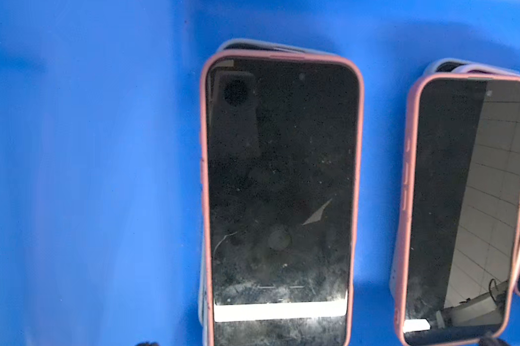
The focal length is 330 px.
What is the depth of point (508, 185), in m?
0.192
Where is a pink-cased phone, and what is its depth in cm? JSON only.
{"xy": [235, 54], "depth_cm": 13.8}
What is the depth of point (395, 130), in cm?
20.4
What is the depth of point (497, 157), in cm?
18.7
